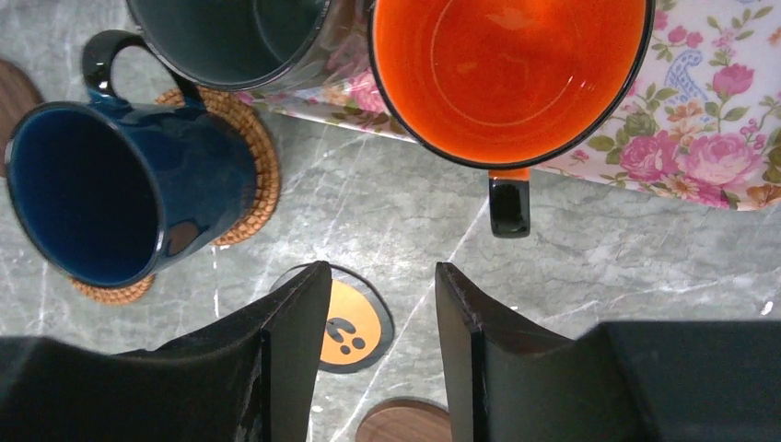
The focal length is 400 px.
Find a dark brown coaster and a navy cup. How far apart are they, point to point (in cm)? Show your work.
Dark brown coaster: at (405, 419), depth ~ 28.0 cm
Navy cup: at (131, 174), depth ~ 23.6 cm
Offset across the image ~ 23.5 cm
Depth offset = 28.0 - 23.6 = 4.4 cm
Total distance = sqrt(offset across the image**2 + depth offset**2) = sqrt(23.5**2 + 4.4**2) = 23.9 cm
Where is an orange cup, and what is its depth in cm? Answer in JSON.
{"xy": [506, 74], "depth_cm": 20.1}
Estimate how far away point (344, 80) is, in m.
0.224
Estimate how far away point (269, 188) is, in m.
0.256
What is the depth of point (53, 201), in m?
0.204
